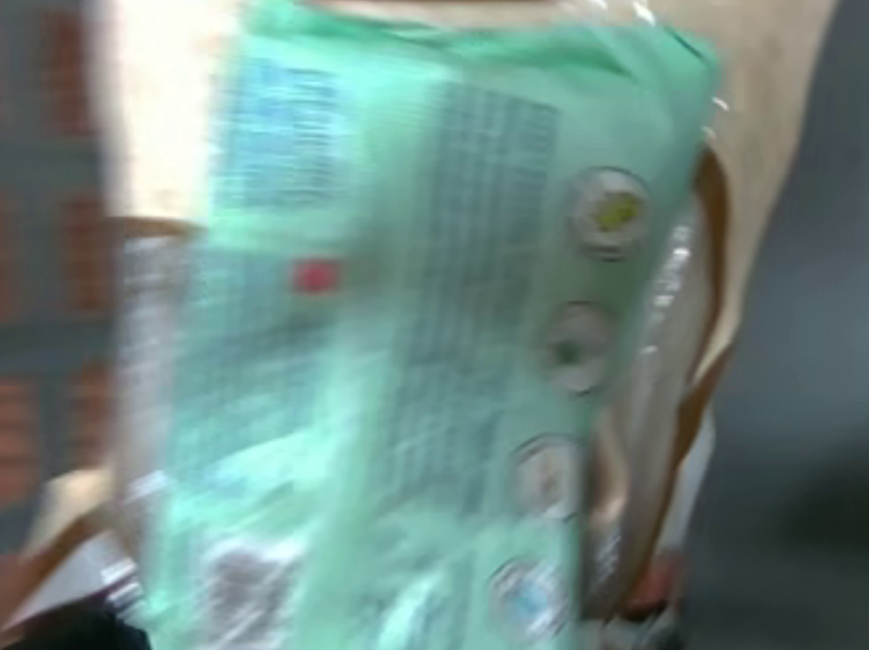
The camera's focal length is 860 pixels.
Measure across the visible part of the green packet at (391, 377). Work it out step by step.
Physical span ≈ 6.8 cm
Endpoints: (180, 334), (592, 419)
Apparent span = √((592 - 180)² + (419 - 334)²) = 421 px
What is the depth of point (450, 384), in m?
0.129
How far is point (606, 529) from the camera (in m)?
0.137
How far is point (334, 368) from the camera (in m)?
0.131
